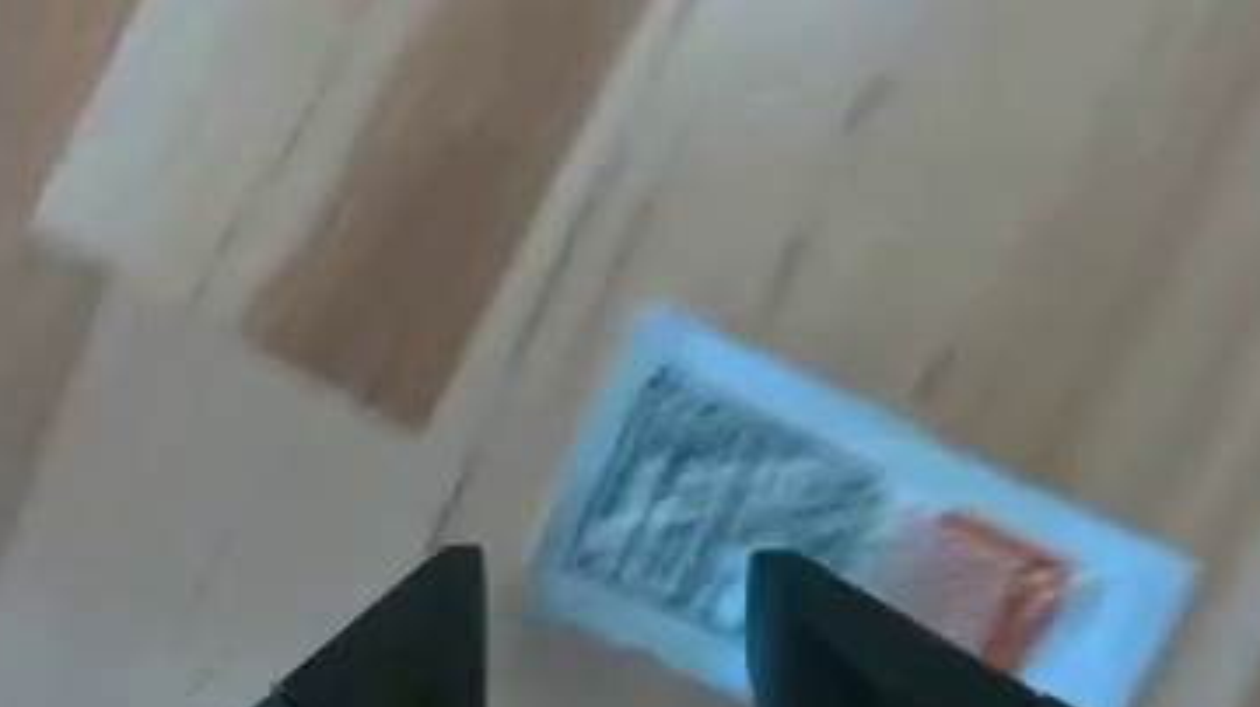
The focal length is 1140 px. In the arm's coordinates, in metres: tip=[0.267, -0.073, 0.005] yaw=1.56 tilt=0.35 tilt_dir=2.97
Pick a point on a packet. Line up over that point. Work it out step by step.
Packet: at (855, 530)
Spot straight below the gripper: (622, 593)
Gap right in the image: about 0.024 m
Gap up in the image: about 0.006 m
Image right, in the arm's axes = (cos(yaw), sin(yaw)) = (cos(1.56), sin(1.56)) = (0.011, 1.000)
Image up, in the arm's axes = (-sin(yaw), cos(yaw)) = (-1.000, 0.011)
Move = gap right * image right + gap up * image up = 0.024 * (0.011, 1.000) + 0.006 * (-1.000, 0.011) = (-0.006, 0.024) m
New position = tip + move = (0.267, -0.073) + (-0.006, 0.024) = (0.261, -0.049) m
Distance to move = sqrt((-0.006)^2 + 0.024^2) = 0.025 m
Already lined up (within 0.02 m)? 0.025 >= 0.02, so no
